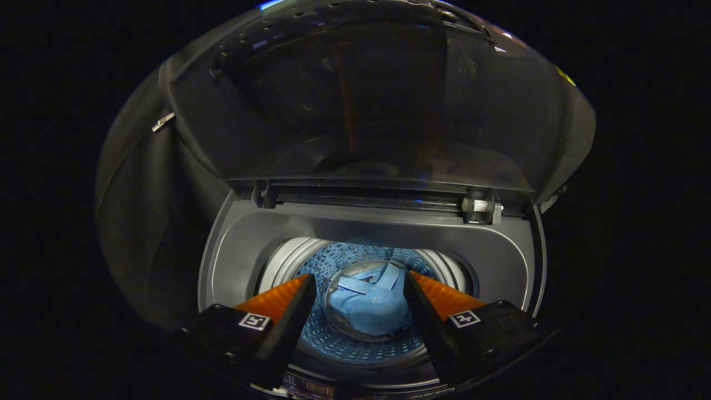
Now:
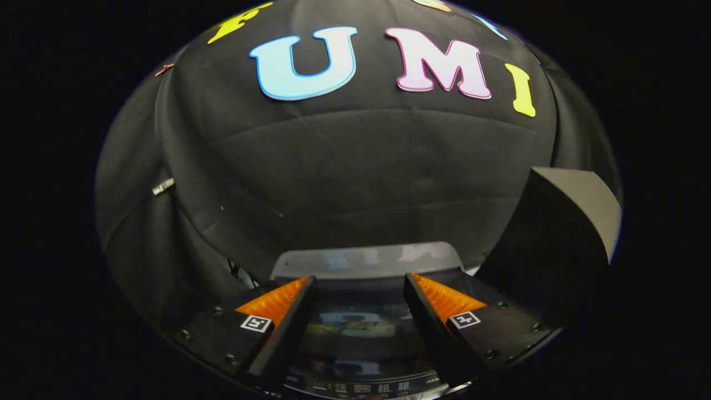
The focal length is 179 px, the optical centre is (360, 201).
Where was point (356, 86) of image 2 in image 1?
out of view
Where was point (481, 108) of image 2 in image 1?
out of view
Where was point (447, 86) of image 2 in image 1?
out of view
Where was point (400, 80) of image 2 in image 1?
out of view
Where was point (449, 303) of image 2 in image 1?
on the gripper
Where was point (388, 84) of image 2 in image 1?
out of view
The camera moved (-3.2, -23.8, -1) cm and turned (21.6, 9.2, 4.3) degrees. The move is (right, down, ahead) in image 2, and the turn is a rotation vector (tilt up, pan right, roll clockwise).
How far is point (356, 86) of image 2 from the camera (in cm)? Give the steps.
Same point in image 1: out of view, so can't triangulate
Depth ≈ 30.7 cm
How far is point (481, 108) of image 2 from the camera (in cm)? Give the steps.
Same point in image 1: out of view, so can't triangulate
Depth ≈ 32.4 cm
